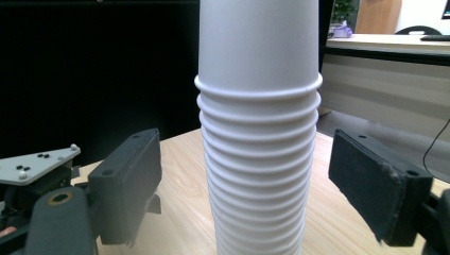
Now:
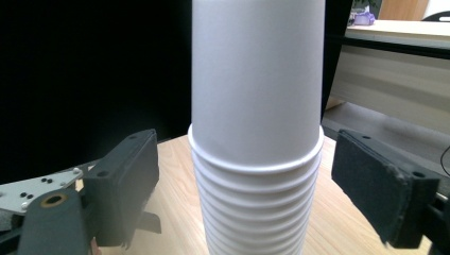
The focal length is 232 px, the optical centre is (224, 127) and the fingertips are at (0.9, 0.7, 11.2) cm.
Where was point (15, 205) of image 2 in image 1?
[12, 176]
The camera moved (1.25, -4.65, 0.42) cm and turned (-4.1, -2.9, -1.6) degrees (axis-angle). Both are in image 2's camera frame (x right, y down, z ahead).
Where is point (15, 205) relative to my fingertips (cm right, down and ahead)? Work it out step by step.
In image 1: (12, 176)
Lens distortion: small
With the camera's turn undone = (12, 176) rotated by (4.1, 2.9, 1.6) degrees = (34, 152)
Parallax in y = 152 − 205 = -53 px
Pixels from centre = 152 − 127 = 25 px
Depth = (focal length × move down − pixels from centre × move ahead) / parallax = (232 × (-4.65) − 25 × 0.42) / (-53) = (-1078.8 − 10.5) / (-53) = -1089.3 / (-53) = 20.6 cm
Right of the camera ≈ -18.8 cm
Down from the camera ≈ 7.0 cm
Offset = (right, down, depth) − fingertips = (-18.8, 7.0, 20.6) − (0.9, 0.7, 11.2) = (-19.7, 6.3, 9.4) cm
Between the fingers? no
